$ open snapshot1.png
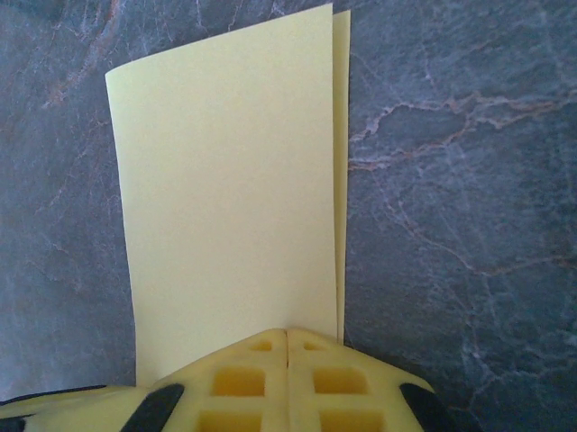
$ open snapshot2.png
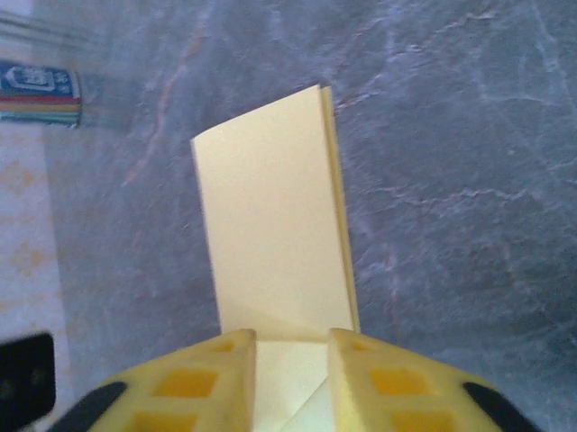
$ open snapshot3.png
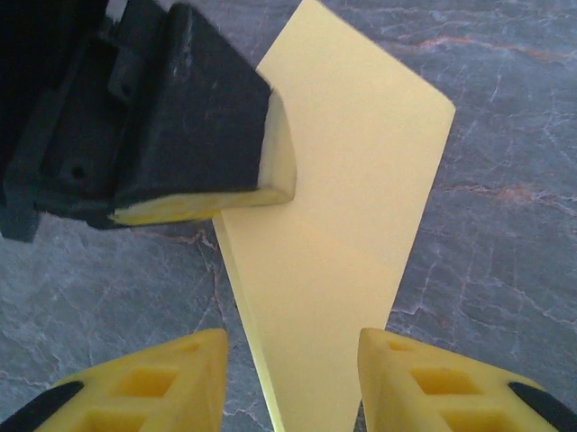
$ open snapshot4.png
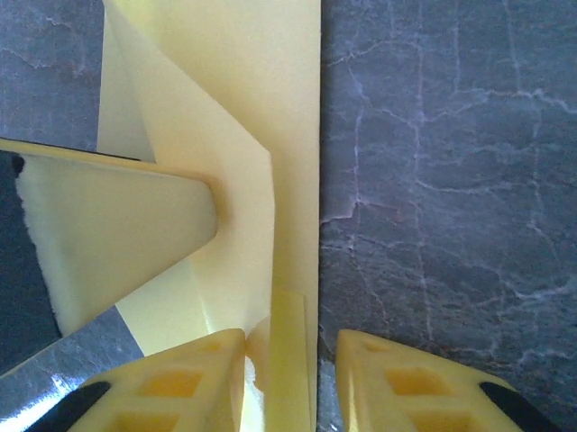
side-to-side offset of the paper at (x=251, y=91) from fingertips 1.1 centimeters left
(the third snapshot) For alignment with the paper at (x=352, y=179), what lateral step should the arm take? 2.6 centimeters right
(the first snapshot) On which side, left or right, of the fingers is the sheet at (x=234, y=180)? left
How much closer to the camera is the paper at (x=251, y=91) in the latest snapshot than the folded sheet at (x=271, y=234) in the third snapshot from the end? 7.5 centimeters
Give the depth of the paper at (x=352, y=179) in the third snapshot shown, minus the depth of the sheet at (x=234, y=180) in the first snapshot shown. 7.6 centimeters
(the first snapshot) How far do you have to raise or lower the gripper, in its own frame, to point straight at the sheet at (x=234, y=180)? 4.5 centimeters up
